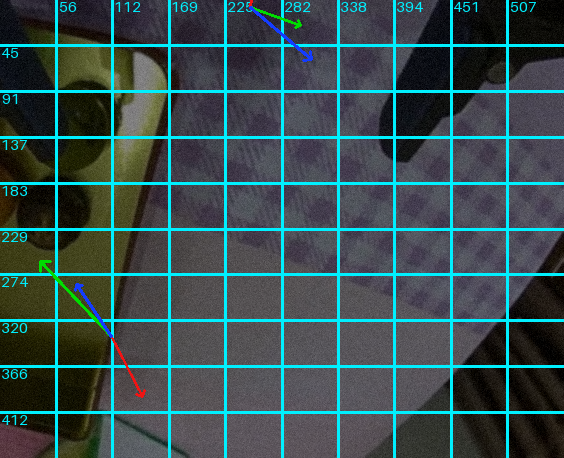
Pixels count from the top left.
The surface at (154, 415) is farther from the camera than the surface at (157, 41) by 0.11 m.
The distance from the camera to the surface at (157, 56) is 0.12 m.
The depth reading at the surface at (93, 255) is 0.20 m.
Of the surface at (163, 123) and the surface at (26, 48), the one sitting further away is the surface at (163, 123).
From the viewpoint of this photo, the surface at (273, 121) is 0.19 m away.
